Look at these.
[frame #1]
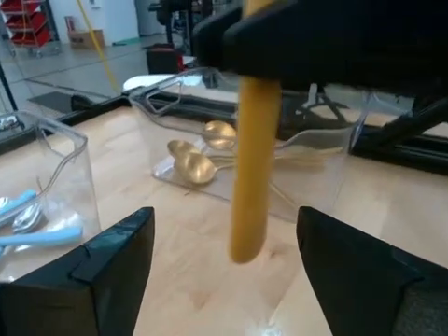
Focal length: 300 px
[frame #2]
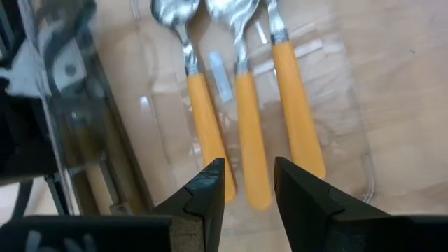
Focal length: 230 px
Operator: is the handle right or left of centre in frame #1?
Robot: left
